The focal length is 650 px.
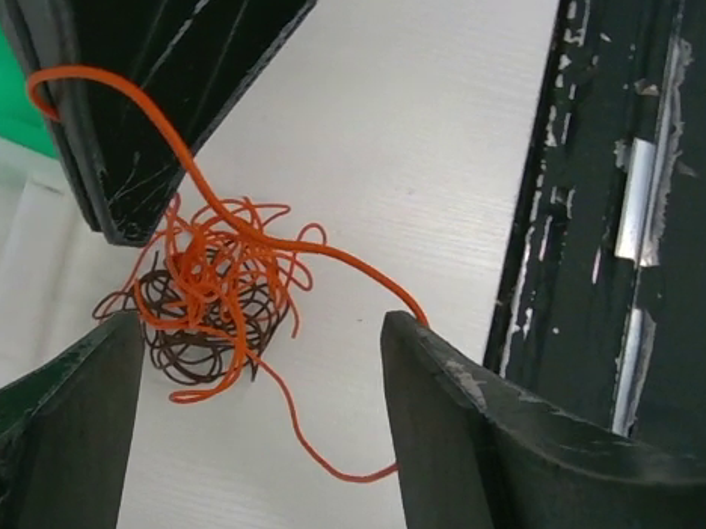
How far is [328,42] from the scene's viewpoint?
0.386 m

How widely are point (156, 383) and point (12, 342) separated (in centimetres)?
7.8

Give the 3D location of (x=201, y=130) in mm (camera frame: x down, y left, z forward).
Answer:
(-32, 36, 150)

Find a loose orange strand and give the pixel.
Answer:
(311, 451)

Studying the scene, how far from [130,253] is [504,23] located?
0.847 ft

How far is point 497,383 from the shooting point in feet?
0.335

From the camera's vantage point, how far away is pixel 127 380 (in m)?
0.128

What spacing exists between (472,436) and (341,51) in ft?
1.098

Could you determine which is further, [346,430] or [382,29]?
[382,29]

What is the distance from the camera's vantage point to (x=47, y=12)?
10.6cm

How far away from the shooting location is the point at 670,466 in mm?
72

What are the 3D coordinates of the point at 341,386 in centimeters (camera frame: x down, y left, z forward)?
(6.6, 0.7, 35.5)

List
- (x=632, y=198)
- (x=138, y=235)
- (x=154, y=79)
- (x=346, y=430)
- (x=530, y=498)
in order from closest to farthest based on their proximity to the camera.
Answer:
(x=530, y=498), (x=154, y=79), (x=138, y=235), (x=346, y=430), (x=632, y=198)

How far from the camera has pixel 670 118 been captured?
0.389 metres

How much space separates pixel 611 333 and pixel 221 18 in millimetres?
297

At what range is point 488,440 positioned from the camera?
8.2 cm

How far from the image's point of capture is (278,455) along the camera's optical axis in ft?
1.138

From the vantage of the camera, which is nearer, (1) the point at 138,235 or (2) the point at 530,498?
(2) the point at 530,498
